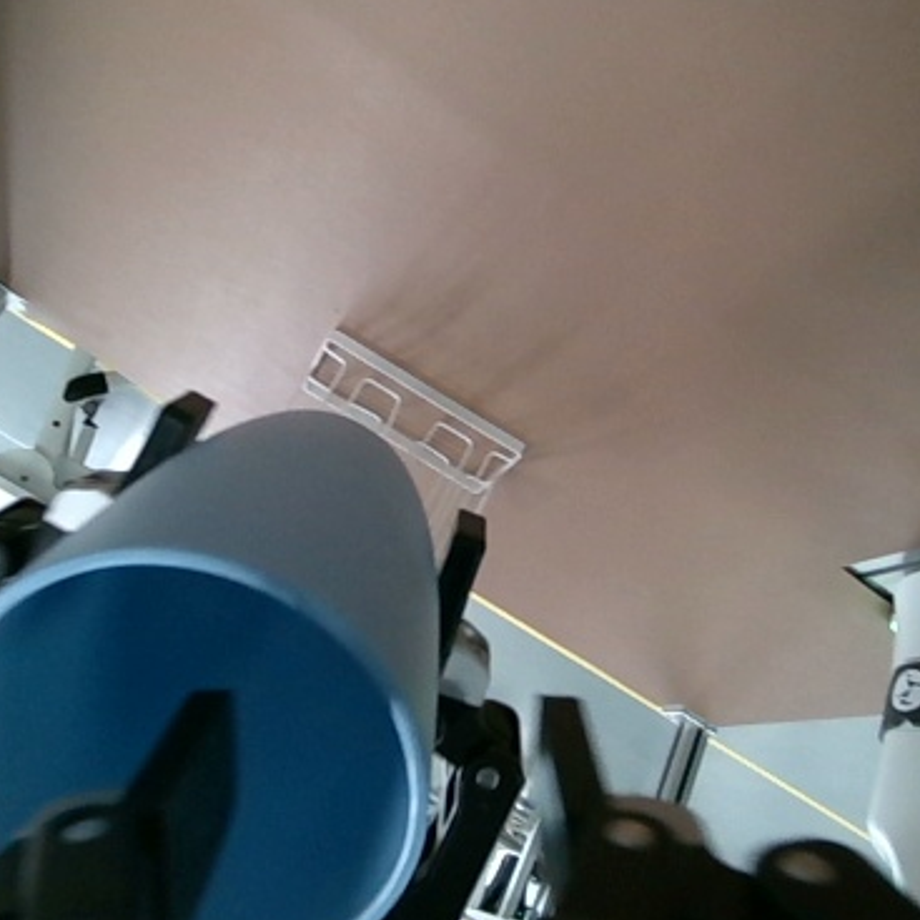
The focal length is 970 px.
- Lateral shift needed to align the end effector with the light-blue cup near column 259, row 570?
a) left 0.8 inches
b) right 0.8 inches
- a
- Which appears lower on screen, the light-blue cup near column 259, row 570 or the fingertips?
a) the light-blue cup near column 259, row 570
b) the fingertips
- b
